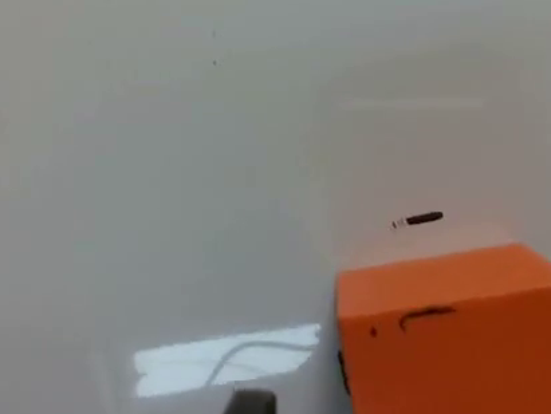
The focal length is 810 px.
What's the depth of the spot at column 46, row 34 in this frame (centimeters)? 21.7
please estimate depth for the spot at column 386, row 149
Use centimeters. 21.2
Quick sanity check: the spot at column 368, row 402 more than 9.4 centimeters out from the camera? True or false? True
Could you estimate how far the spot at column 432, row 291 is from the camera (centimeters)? 17.3
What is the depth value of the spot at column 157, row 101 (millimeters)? 216
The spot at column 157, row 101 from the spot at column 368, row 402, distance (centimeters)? 9.8
